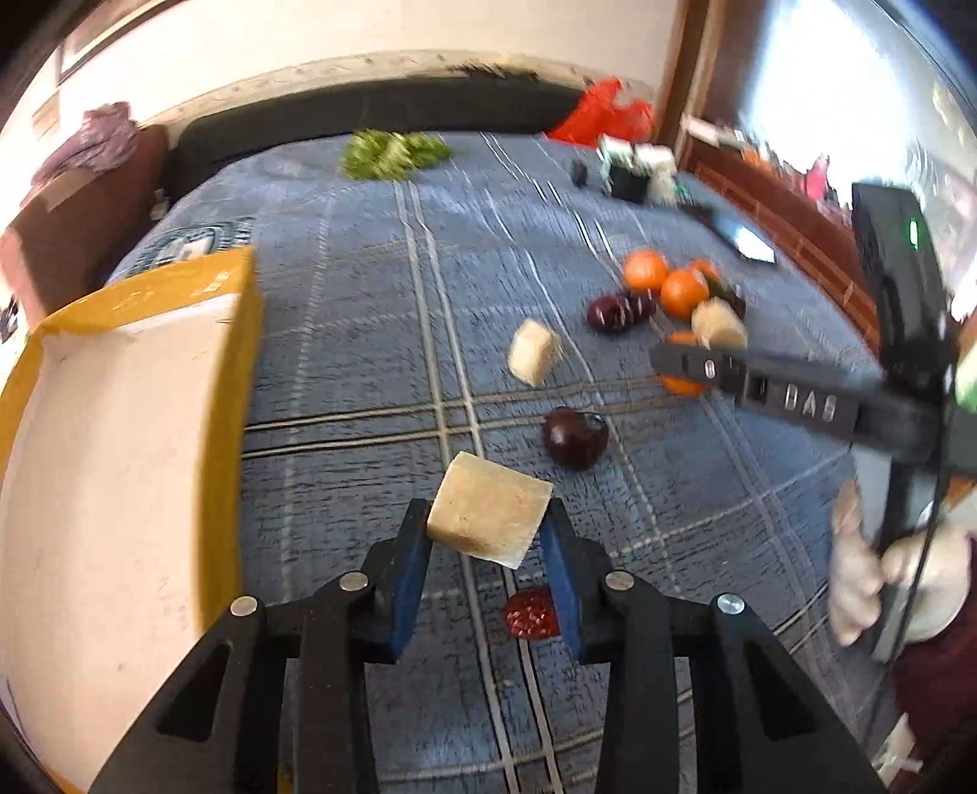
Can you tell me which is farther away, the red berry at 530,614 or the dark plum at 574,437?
dark plum
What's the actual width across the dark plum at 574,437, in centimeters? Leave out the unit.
3
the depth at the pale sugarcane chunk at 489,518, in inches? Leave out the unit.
4
